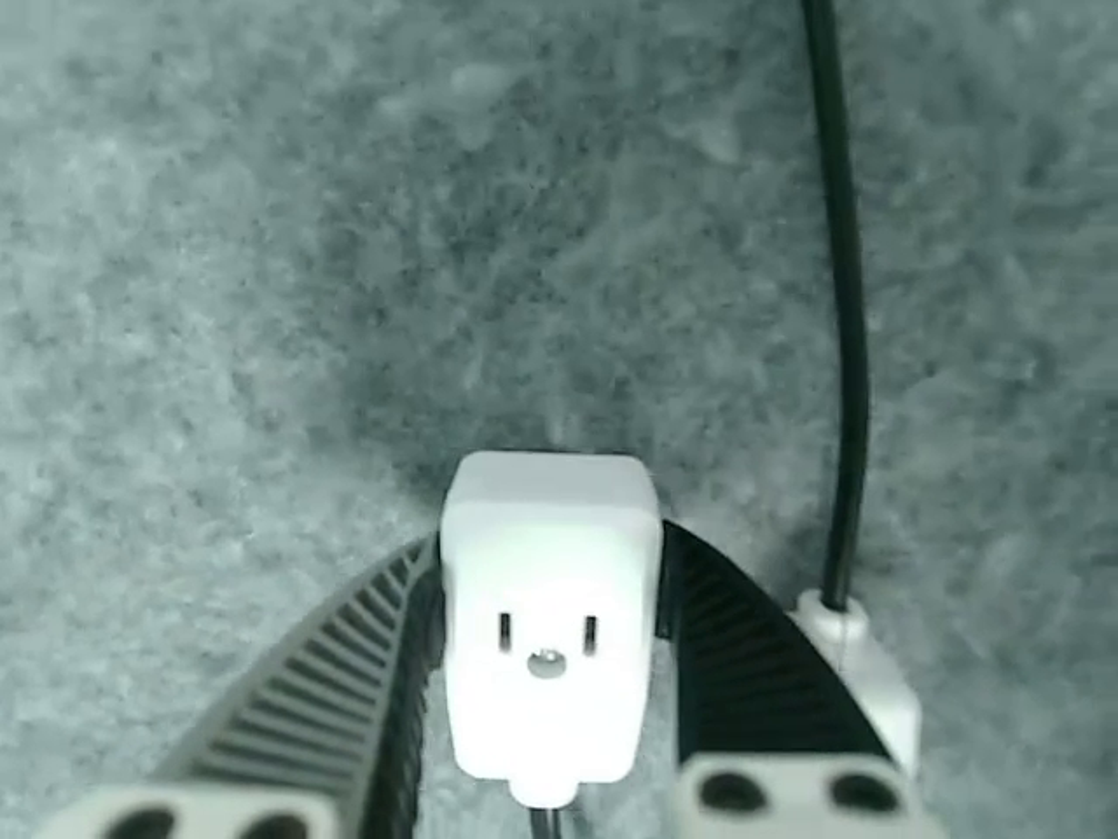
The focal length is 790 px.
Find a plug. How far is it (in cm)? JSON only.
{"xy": [549, 537], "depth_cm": 10.8}
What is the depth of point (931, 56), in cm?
9.7
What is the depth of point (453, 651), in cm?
11.5
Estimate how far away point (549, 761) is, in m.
0.123
